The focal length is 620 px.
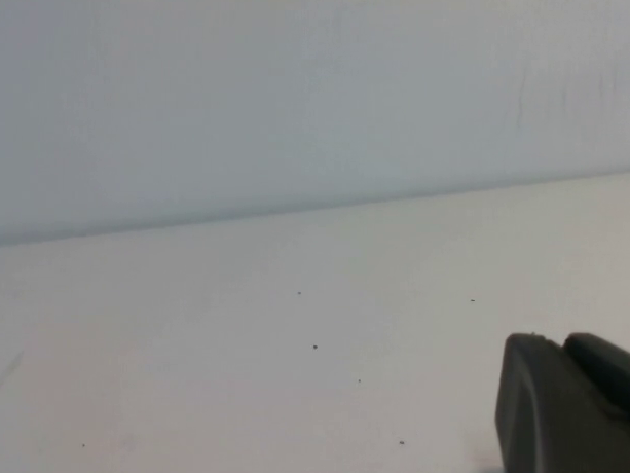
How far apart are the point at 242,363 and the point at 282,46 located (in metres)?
0.354

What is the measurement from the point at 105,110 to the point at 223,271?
0.231 metres

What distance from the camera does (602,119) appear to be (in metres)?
0.708

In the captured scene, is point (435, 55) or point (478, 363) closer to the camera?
point (478, 363)

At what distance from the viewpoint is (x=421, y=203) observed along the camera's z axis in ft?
2.368

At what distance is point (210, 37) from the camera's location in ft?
2.145

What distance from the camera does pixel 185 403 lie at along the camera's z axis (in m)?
0.431

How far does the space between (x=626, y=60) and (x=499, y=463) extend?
1.683 feet

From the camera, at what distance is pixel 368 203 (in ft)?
2.436

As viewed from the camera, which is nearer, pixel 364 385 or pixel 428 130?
pixel 364 385

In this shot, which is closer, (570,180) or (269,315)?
(269,315)

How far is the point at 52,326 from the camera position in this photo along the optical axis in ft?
1.842

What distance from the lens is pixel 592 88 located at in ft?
2.268

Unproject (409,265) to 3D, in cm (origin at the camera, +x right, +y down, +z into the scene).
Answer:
(8.8, 2.7, 57.8)

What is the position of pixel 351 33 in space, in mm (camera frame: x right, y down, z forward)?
(39, -213, 658)

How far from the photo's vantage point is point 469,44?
0.667m

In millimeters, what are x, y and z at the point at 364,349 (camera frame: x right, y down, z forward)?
(37, 85, 463)

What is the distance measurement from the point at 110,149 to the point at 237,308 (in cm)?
28.0

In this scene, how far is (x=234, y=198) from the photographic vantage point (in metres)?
0.737

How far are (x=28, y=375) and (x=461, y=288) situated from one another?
35.8 cm

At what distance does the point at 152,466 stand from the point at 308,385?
115mm
